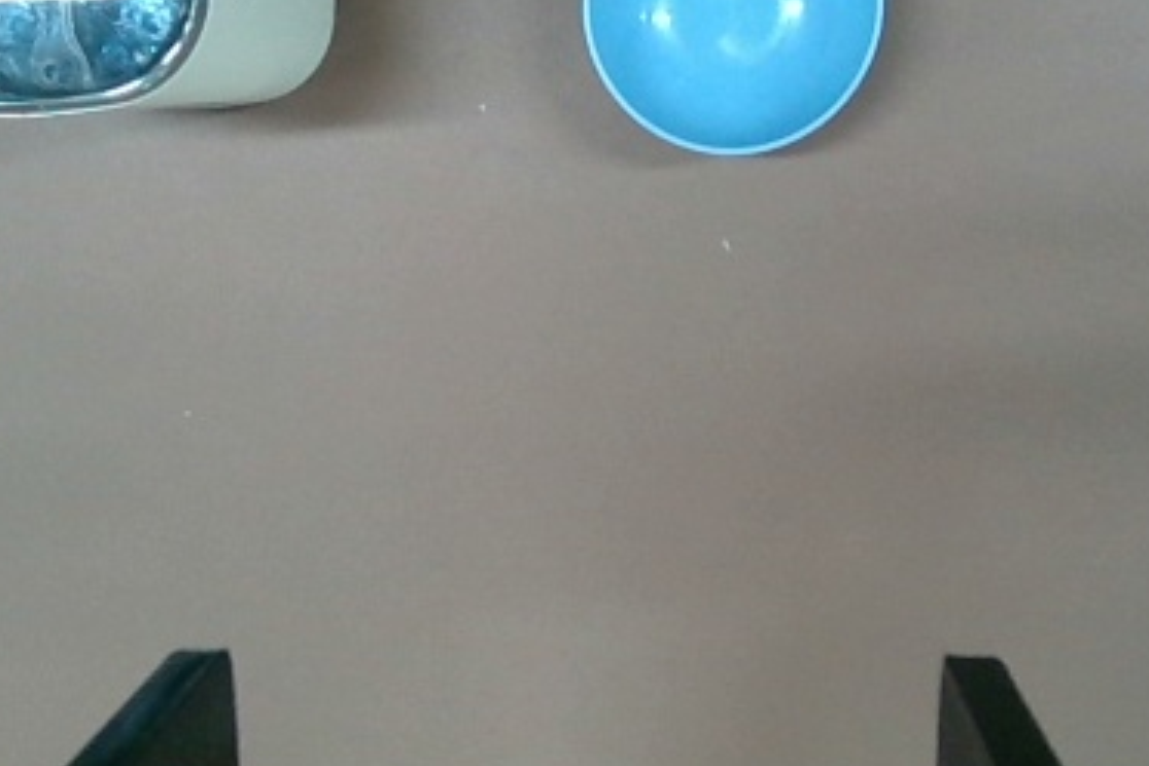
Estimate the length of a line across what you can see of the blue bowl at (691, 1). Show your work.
Actual size ≈ 13.7 cm
Opposite edges: (585, 1), (881, 1)
Size in the image = 881 - 585 = 296 px
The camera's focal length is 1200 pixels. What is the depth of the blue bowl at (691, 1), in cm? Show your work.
Depth = focal length · actual size / size in the image = 1200 · 13.7 / 296 = 55.5 cm
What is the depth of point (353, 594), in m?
0.643
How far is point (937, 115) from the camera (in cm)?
59.3
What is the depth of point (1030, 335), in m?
0.607
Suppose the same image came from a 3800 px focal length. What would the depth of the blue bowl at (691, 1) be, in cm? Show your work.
Depth = focal length · actual size / size in the image = 3800 · 13.7 / 296 = 175.9 cm
